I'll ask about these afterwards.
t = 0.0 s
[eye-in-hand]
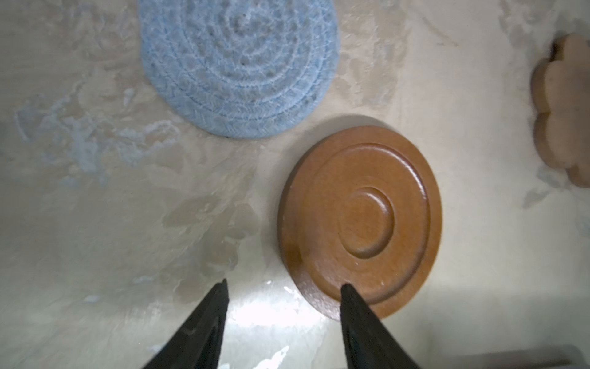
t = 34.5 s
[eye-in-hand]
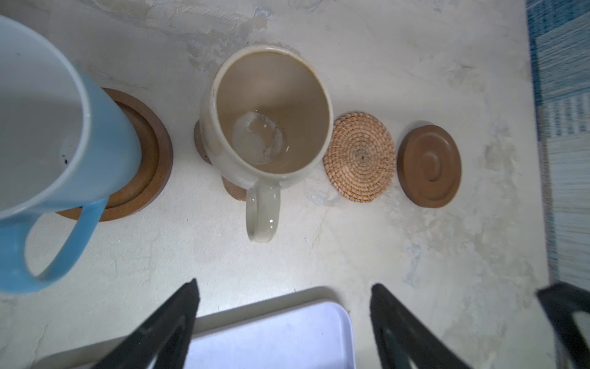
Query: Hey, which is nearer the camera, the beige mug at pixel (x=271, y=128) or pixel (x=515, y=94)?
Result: The beige mug at pixel (x=271, y=128)
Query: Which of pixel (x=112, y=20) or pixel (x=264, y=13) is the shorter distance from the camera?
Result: Pixel (x=112, y=20)
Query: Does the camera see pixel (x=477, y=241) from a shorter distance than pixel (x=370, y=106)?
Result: No
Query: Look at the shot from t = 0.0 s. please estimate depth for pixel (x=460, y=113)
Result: Roughly 0.151 m
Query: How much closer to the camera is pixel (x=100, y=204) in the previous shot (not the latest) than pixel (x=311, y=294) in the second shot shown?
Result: 0.139 m
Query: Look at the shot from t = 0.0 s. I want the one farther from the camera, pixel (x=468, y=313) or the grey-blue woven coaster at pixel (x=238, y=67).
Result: Pixel (x=468, y=313)
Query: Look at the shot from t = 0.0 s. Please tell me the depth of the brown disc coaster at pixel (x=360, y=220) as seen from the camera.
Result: Roughly 0.128 m
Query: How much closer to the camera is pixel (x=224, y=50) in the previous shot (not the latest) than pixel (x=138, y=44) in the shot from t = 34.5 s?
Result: 0.096 m
